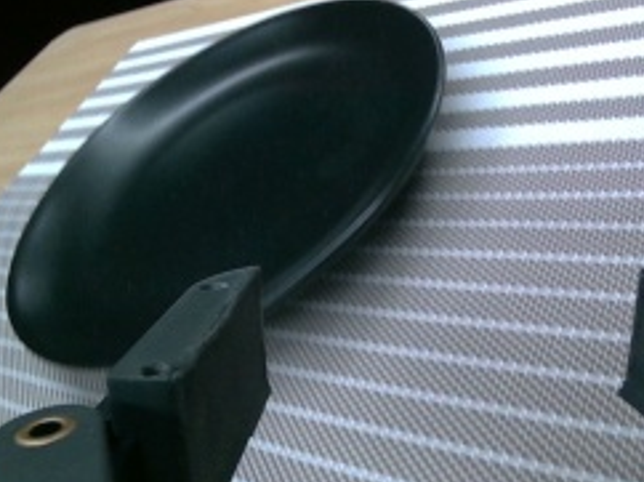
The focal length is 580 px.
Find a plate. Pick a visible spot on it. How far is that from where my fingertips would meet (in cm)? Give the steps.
Where the fingertips would meet: at (446, 305), depth: about 11.2 cm
Plate: at (238, 171), depth: about 26.8 cm
Ahead = object depth - fingertip depth = 26.8 - 11.2 = 15.6 cm
Right of the fingertips: about -8.4 cm
Down from the fingertips: about -5.3 cm
Straight-line distance = sqrt(ahead^2 + right^2 + down^2) = sqrt(15.6^2 + (-8.4)^2 + (-5.3)^2) = 18.5 cm
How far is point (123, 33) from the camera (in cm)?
49.9
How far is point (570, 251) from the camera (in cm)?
17.6
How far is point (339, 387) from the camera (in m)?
0.180
